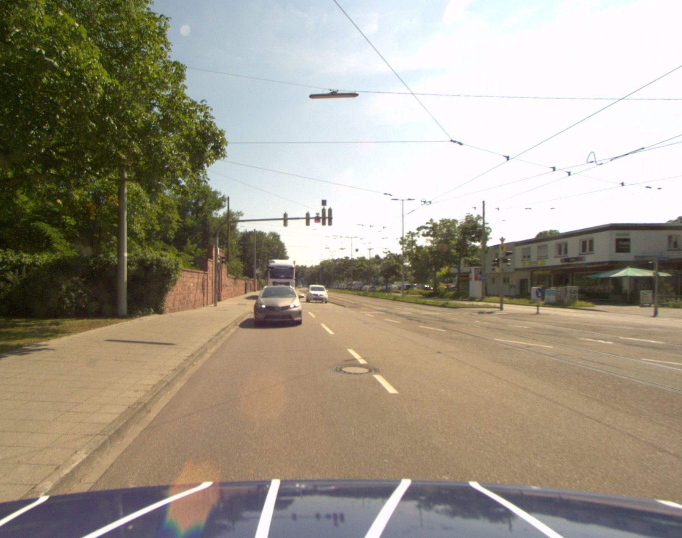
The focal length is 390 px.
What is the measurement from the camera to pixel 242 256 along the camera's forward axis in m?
75.0

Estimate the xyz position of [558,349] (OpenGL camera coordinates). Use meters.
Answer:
(5.49, -2.12, -11.08)

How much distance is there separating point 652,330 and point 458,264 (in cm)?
4209

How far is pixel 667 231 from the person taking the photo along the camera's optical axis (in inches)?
1535

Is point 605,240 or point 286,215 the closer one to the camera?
point 286,215

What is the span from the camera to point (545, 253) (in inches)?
1851

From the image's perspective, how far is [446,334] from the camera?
1372cm

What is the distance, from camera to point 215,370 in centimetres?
705

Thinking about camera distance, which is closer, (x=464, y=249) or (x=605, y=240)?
(x=605, y=240)

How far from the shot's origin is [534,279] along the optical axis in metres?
51.9

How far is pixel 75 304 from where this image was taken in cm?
1231

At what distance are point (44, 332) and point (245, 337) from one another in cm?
581

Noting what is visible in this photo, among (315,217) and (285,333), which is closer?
(285,333)

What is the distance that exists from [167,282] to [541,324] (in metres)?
15.7

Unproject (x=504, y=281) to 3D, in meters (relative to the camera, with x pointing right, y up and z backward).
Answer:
(21.91, -1.81, -58.36)

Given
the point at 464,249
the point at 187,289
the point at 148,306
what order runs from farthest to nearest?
the point at 464,249
the point at 187,289
the point at 148,306

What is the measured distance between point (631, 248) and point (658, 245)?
7.70 feet

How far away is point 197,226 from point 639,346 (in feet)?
199

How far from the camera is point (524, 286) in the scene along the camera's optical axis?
54092 millimetres

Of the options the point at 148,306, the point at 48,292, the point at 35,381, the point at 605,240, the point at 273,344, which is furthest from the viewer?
the point at 605,240

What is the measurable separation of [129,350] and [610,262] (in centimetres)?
4124

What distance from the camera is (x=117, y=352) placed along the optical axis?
749 cm

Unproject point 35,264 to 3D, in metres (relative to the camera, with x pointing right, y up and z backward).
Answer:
(-11.11, 0.23, -12.33)
